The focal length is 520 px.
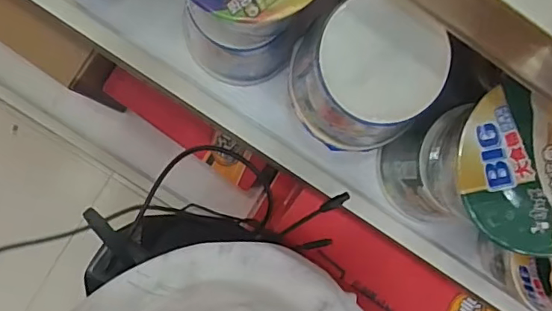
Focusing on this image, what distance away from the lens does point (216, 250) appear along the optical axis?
0.48 metres

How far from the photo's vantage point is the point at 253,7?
16.29 inches

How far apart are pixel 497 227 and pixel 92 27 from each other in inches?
18.39

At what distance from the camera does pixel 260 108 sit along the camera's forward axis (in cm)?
63.0

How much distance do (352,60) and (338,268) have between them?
31.0 cm

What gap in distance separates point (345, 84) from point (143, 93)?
0.45m

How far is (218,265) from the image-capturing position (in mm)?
474

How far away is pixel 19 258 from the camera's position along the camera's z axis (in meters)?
1.46

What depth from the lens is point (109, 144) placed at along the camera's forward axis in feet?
3.30

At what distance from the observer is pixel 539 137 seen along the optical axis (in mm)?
417

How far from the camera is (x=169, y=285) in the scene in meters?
0.46

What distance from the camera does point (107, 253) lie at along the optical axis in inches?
19.49

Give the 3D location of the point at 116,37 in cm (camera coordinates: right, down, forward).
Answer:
(-17.8, -12.8, 60.8)

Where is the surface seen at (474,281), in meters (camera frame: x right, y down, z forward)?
(0.232, 0.148, 0.595)

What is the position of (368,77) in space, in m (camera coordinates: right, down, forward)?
(0.075, -0.061, 0.433)

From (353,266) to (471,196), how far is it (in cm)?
26.8

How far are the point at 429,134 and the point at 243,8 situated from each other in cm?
23.0

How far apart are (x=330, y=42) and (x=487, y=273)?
14.29 inches
